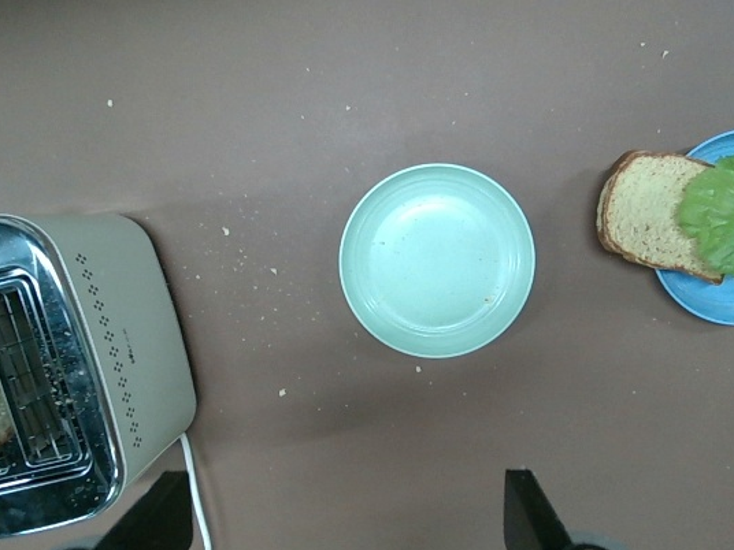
[request] Say which is nearer to the lens: the toaster at (92, 355) or pixel (162, 212).
[reply] the toaster at (92, 355)
[request] Say which is nearer to the lens: pixel (266, 376) or pixel (604, 215).
[reply] pixel (604, 215)
[request] Say which is nearer to the lens: pixel (13, 234) or pixel (258, 318).
[reply] pixel (13, 234)
[request] Say which is nearer to the lens: pixel (652, 290) or pixel (170, 541).
[reply] pixel (170, 541)
